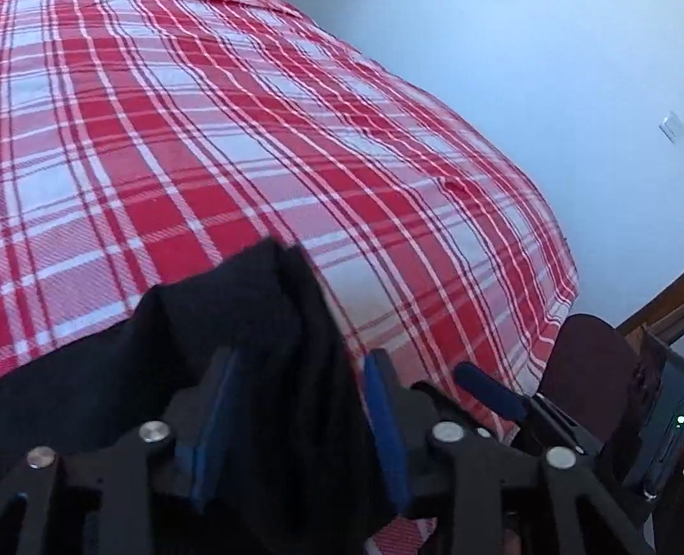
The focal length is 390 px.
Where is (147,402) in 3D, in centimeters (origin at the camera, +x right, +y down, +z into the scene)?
(-8.7, 5.9, 15.5)

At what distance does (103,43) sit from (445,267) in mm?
476

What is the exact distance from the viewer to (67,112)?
0.848 ft

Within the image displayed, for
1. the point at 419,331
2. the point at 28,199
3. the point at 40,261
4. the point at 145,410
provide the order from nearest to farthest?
the point at 145,410, the point at 40,261, the point at 28,199, the point at 419,331

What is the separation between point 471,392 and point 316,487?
12.9 cm

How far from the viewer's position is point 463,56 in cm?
134.5

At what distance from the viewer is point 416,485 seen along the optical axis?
2.90 inches

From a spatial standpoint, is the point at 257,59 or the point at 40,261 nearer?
the point at 40,261

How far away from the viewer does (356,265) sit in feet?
0.91

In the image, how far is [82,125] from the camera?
0.26 metres

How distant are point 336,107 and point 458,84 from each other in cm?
115.5

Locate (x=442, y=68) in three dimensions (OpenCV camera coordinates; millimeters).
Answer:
(440, -855, 1412)

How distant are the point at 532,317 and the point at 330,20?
70.94 inches

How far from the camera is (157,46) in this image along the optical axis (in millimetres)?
400

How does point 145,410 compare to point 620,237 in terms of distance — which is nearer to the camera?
point 145,410

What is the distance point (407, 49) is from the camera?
1470 millimetres

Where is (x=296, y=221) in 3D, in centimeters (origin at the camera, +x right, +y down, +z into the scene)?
(-3.2, -4.0, 27.4)

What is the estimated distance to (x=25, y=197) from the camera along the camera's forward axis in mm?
193

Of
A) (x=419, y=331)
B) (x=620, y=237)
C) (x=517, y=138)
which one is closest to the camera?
(x=419, y=331)

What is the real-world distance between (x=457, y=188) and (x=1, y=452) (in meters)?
0.47

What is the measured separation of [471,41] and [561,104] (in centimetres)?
44.1

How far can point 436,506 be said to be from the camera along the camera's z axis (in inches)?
2.88

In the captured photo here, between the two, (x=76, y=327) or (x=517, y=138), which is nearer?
(x=76, y=327)
